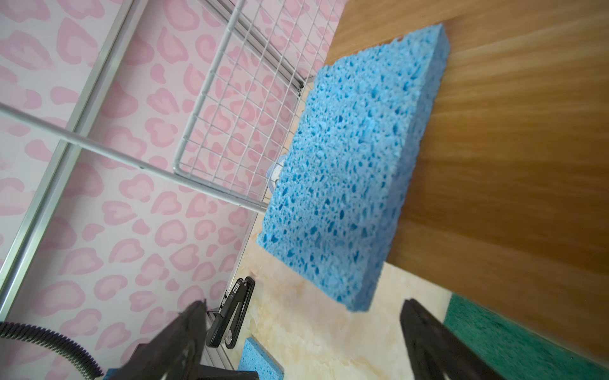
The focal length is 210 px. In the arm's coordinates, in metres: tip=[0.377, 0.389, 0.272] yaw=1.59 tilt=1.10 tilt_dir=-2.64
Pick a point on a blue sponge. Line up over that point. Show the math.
Blue sponge: at (339, 195)
Where the gripper would land: (443, 306)
Gap right in the picture ~ 0.022 m, ignoring height (the point only appears left of the landing spot because of the viewpoint)
Gap up in the picture ~ 0.047 m
Picture right, in the arm's axes = (cos(yaw), sin(yaw)) = (cos(1.59), sin(1.59)) = (-0.019, 1.000)
Picture up, in the arm's axes = (-sin(yaw), cos(yaw)) = (-1.000, -0.019)
Move = gap right * picture right + gap up * picture up = 0.022 * (-0.019, 1.000) + 0.047 * (-1.000, -0.019) = (-0.047, 0.021) m
Target = tip + move = (0.377, 0.389) + (-0.047, 0.021) = (0.330, 0.410) m
Length of the move = sqrt((-0.047)**2 + 0.021**2) = 0.051 m
Lined up before the move (within 0.02 m)? 0.051 >= 0.02, so no
